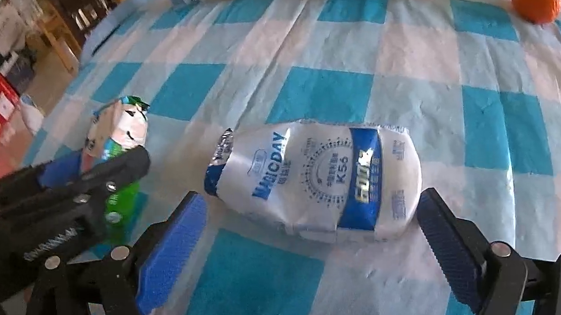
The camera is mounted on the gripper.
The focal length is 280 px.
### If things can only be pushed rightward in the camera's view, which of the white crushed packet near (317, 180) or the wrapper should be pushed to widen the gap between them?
the white crushed packet

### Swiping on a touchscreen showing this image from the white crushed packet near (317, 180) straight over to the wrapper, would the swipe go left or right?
left

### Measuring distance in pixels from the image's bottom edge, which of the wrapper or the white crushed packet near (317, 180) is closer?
the white crushed packet

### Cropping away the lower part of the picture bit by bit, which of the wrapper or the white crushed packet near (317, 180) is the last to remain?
the wrapper

